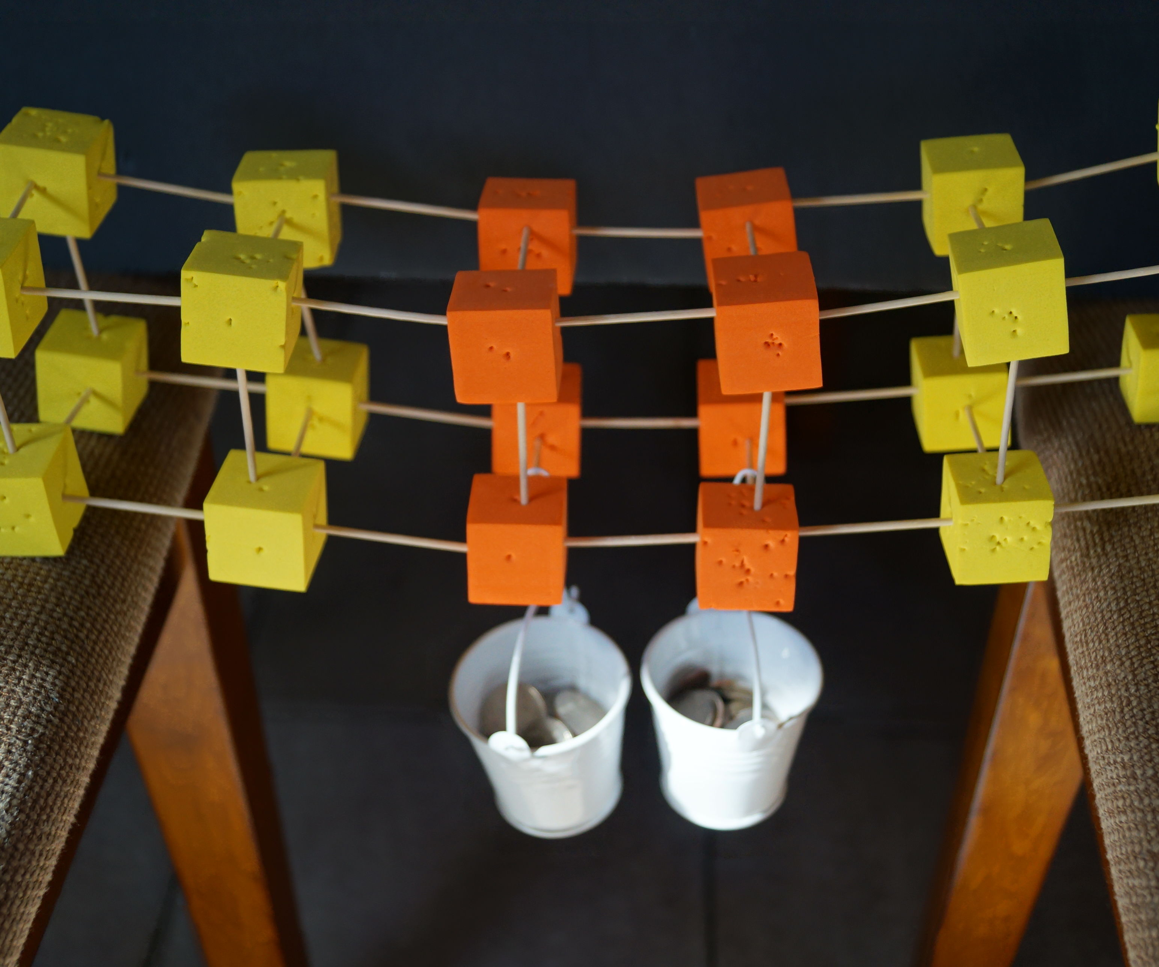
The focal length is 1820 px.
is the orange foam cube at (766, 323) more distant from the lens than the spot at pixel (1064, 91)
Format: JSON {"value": false}
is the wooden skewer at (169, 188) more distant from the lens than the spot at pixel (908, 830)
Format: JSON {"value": false}
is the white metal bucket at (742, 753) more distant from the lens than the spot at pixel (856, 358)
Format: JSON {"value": false}
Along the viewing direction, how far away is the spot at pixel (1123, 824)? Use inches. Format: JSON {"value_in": 16.4}
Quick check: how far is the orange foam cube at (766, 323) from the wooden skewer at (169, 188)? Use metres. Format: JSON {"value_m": 0.161}
